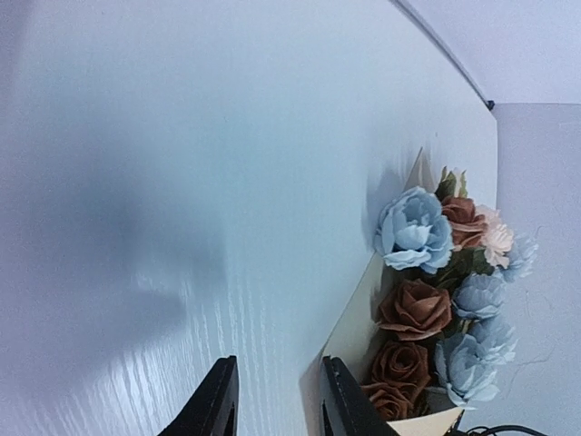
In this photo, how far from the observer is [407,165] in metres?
0.243

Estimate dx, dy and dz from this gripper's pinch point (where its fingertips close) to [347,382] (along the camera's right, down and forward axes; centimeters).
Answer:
(1.7, -0.6, -2.0)

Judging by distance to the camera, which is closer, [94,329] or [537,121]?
[94,329]

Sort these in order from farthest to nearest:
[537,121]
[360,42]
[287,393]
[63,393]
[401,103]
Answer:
[537,121]
[401,103]
[360,42]
[287,393]
[63,393]

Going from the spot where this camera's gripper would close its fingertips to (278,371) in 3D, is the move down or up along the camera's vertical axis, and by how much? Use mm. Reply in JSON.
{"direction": "down", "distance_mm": 37}

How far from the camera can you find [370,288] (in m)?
0.196

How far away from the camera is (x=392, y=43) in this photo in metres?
0.220

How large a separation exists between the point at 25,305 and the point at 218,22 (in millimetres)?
133

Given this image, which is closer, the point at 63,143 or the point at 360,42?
the point at 63,143

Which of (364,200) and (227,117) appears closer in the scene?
(227,117)

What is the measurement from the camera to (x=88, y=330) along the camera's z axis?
0.293ft

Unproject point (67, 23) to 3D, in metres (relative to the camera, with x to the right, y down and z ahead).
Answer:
(-0.074, -0.065, 0.074)

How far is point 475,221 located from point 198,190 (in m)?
0.193

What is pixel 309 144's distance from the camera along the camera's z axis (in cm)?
15.9

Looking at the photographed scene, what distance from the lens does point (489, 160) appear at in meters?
0.532

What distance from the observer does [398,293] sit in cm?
21.0

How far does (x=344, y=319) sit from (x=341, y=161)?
100 mm

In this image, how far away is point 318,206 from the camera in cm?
16.7

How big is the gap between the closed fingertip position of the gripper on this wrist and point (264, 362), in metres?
0.063

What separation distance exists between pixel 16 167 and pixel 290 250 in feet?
0.410

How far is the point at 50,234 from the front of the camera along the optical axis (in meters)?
0.080

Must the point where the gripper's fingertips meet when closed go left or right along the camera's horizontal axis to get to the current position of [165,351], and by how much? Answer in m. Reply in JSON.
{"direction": "left", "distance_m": 0.048}

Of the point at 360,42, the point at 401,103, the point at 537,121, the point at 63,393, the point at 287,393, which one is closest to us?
the point at 63,393

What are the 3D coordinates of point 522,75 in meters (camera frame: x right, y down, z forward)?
(0.420, -0.239, 0.392)

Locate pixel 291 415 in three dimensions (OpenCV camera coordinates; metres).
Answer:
(0.006, 0.130, 0.169)

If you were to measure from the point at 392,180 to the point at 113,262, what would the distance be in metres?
0.197

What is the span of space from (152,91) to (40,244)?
67 millimetres
